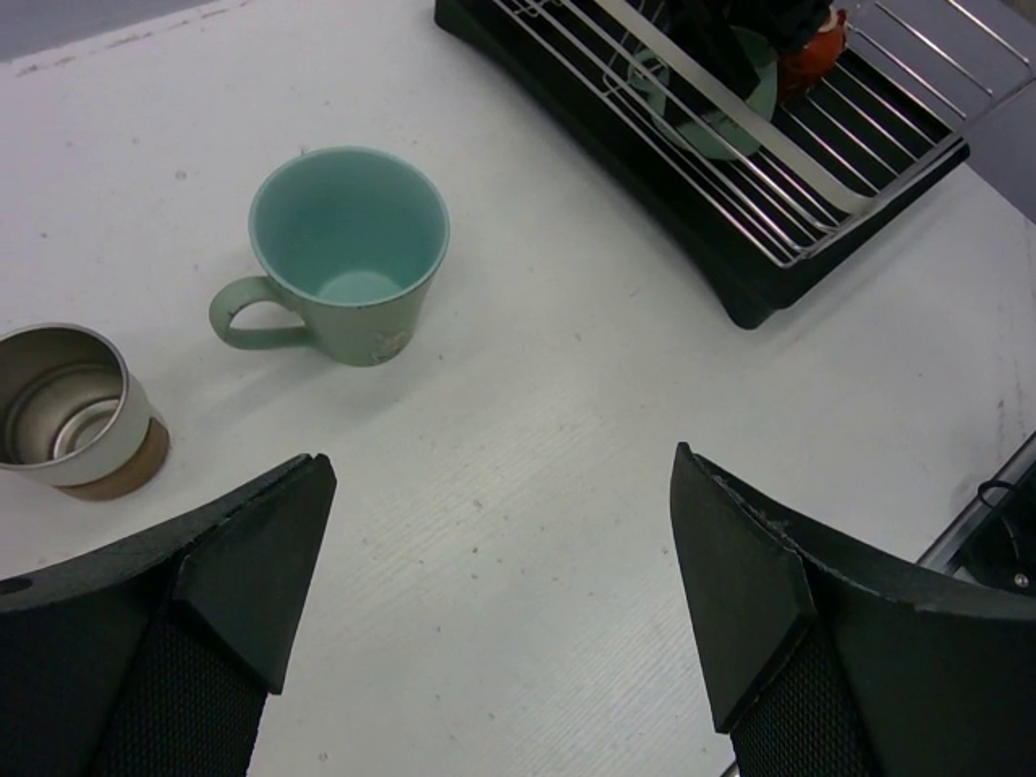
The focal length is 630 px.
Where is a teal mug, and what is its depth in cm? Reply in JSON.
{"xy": [347, 222], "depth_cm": 39.7}
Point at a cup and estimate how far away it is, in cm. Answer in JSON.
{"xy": [49, 408], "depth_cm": 34.7}
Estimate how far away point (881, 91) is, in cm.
56.6
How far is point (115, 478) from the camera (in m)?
0.340
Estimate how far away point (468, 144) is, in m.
0.515
